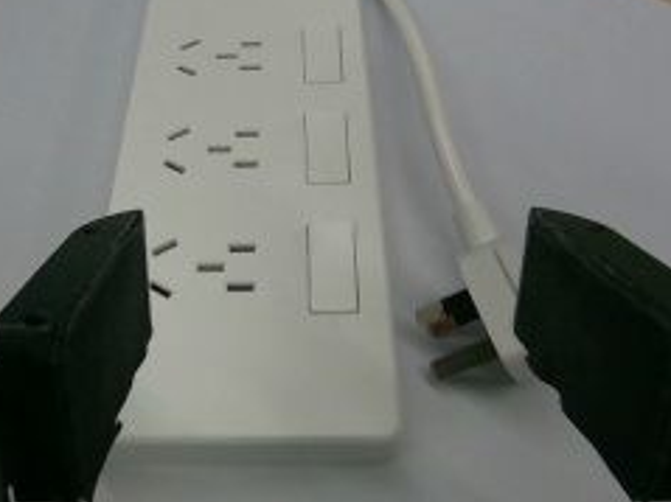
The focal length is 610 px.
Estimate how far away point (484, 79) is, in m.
0.251
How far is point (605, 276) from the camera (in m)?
0.078
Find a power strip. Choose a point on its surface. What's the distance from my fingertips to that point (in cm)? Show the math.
Where the fingertips would meet: pixel (330, 256), depth: about 11.2 cm
Power strip: pixel (248, 175), depth: about 19.7 cm
Ahead = object depth - fingertip depth = 19.7 - 11.2 = 8.5 cm
Right of the fingertips: about -1.9 cm
Down from the fingertips: about -2.0 cm
Distance = sqrt(ahead^2 + right^2 + down^2) = sqrt(8.5^2 + (-1.9)^2 + (-2.0)^2) = 8.9 cm
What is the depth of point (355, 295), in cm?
17.2
